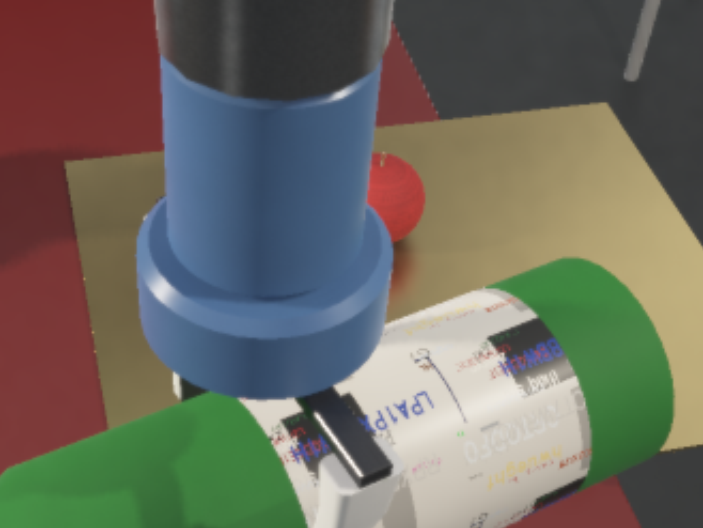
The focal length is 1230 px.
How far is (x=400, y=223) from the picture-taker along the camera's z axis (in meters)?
0.816

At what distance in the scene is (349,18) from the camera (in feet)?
0.904

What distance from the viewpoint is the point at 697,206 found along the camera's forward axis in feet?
7.286

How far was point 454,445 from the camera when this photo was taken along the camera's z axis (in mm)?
419

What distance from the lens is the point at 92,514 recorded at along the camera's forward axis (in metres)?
0.374

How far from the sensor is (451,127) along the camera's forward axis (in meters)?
0.951
